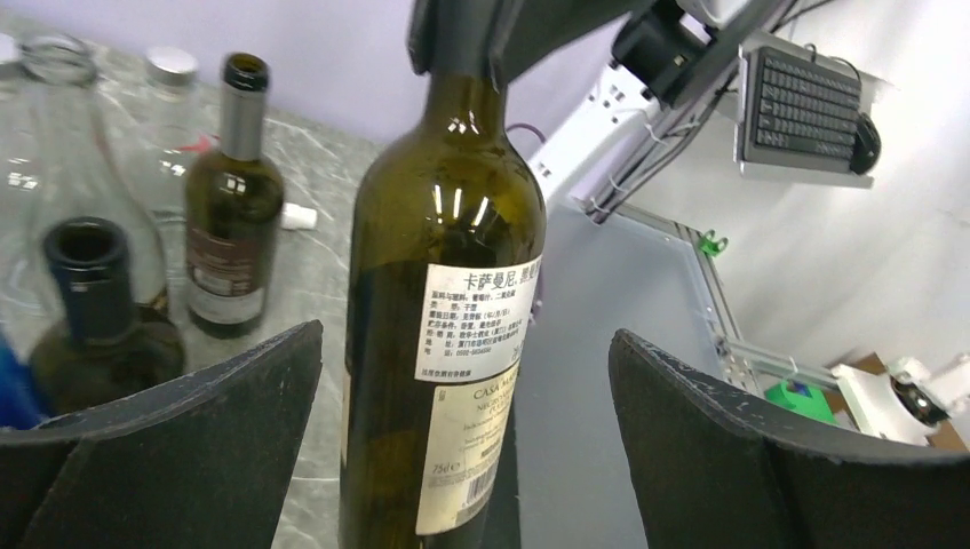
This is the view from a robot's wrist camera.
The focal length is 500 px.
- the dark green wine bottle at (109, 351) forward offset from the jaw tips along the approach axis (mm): 44
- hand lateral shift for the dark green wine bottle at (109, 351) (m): 0.183 left
